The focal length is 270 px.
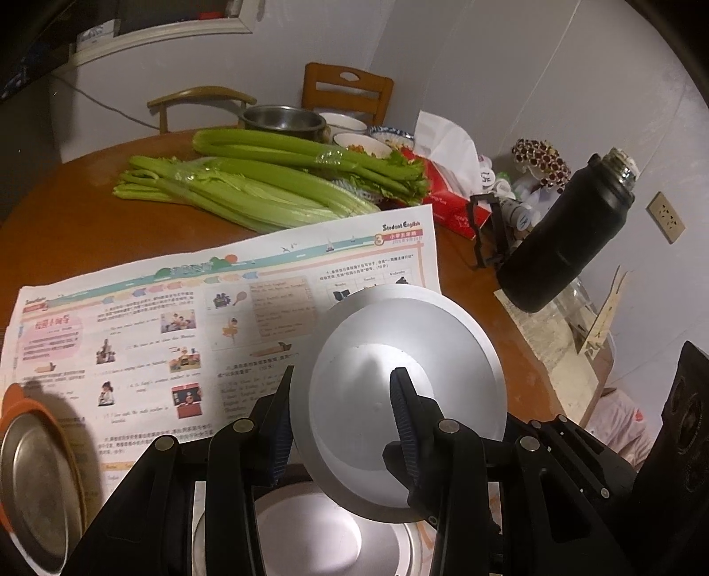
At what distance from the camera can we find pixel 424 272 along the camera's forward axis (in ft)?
1.036

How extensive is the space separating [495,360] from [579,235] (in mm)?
285

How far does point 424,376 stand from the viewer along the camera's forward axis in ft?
0.508

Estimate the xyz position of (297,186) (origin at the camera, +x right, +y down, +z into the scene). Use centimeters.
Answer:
(-5.9, -13.0, 28.3)

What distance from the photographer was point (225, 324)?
228mm

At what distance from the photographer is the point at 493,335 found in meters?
0.322

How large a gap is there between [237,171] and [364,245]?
18.3 cm

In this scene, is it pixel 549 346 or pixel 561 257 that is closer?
pixel 561 257

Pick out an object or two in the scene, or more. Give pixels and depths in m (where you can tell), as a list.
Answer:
- black flask (563, 239): 0.278 m
- table (67, 208)
- newspaper (177, 310): 0.219 m
- steel pot (284, 118): 0.454 m

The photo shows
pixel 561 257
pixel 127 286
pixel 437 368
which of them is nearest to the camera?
pixel 437 368

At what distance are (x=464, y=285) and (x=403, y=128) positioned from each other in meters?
0.978

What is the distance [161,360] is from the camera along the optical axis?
0.619 feet

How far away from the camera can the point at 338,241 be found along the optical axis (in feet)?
0.960

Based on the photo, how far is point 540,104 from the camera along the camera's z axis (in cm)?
49.3

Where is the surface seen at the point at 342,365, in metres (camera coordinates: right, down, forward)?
(-0.004, 0.034, 0.147)

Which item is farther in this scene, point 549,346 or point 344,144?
point 344,144

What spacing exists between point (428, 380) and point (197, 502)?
0.186 metres

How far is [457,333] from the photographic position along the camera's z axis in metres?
0.138
